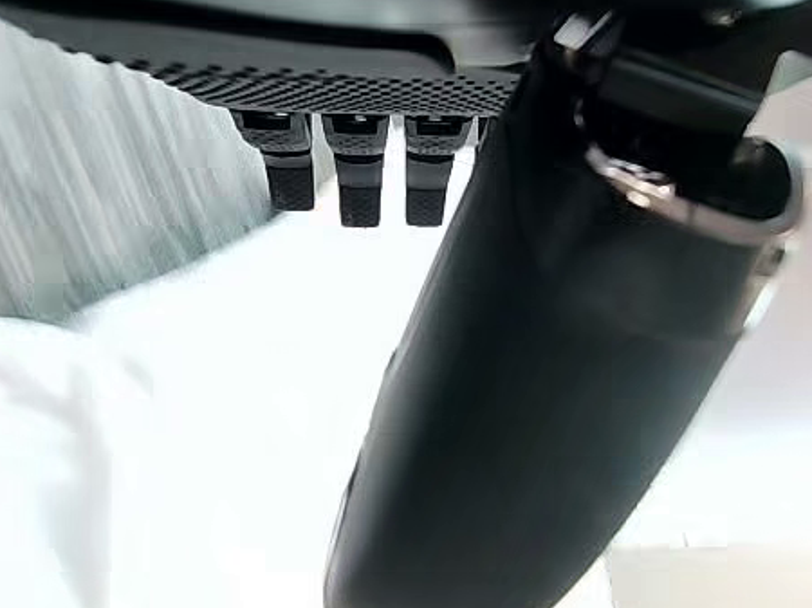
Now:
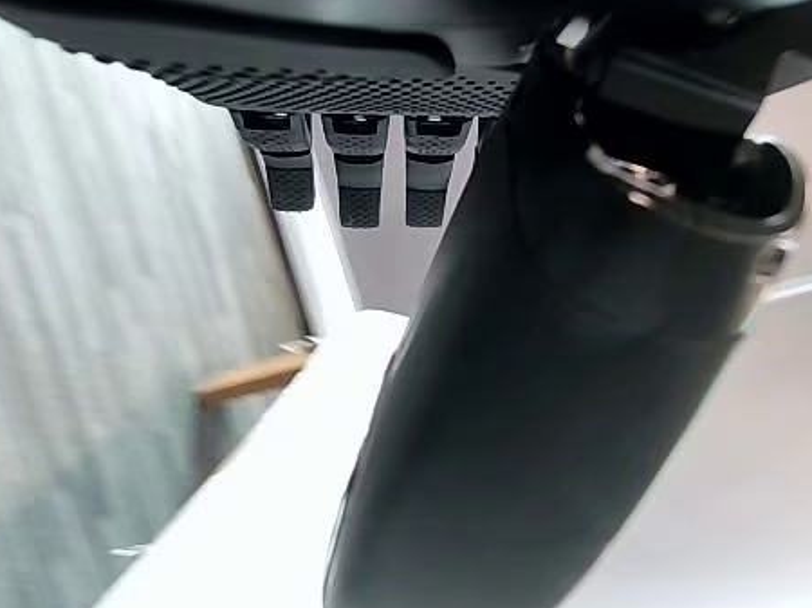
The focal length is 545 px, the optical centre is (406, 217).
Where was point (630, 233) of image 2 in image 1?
on the gripper
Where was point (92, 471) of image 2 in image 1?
[198, 227]
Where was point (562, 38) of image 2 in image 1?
on the gripper
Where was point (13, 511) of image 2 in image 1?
[147, 239]
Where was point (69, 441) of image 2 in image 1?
[180, 201]
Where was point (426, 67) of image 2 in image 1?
on the gripper
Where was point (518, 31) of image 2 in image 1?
on the gripper
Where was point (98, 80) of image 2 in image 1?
out of view
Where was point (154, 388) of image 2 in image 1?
[238, 178]
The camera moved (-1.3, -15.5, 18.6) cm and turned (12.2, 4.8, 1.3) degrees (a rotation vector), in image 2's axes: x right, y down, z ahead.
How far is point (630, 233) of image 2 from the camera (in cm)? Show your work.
Match in image 1: it moves with the camera, so can't triangulate
Depth ~ 6.3 cm
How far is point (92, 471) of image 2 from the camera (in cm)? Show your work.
Match in image 1: (198, 227)
Lens distortion: small
With the camera's turn undone = (198, 227) rotated by (-12.2, -4.8, -1.3) degrees = (138, 354)
Disparity in y = 354 - 471 = -117 px
Pixels from centre = 354 - 217 = 137 px
Depth = (focal length * move down - pixels from centre * move ahead) / disparity = (545 * (-15.5) - 137 * 18.6) / (-117) = (-8447.5 - 2548.2) / (-117) = -10995.7 / (-117) = 94.0 cm
